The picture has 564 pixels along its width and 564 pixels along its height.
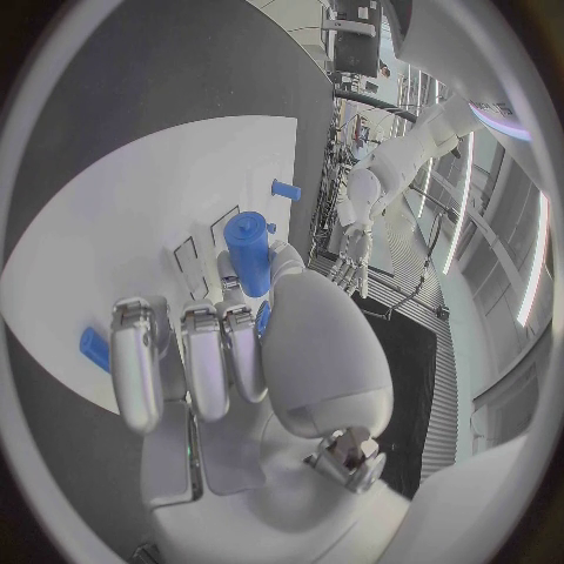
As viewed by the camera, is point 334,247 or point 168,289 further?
point 334,247

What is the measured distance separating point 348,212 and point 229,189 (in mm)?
278

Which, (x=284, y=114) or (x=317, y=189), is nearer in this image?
(x=284, y=114)

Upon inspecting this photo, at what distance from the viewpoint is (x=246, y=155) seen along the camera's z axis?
0.503ft

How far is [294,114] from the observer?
22.4 centimetres

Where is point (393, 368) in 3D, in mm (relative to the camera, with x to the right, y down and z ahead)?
(895, 537, 962)

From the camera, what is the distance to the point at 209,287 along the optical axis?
14.9 centimetres

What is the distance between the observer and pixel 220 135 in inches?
4.49

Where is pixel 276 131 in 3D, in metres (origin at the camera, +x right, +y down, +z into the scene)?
(-0.001, -0.175, 0.191)

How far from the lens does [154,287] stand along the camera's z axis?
102mm

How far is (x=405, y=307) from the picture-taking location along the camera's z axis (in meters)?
1.076

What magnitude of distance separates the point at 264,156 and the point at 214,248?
12.4 centimetres

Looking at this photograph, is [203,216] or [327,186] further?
[327,186]

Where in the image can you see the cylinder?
(248,252)

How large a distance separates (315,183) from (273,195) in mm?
384

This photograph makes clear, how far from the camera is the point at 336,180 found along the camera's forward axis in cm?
69.4

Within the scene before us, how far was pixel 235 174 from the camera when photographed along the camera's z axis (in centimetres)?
14.9

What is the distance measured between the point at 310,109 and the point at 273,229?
28.0 centimetres
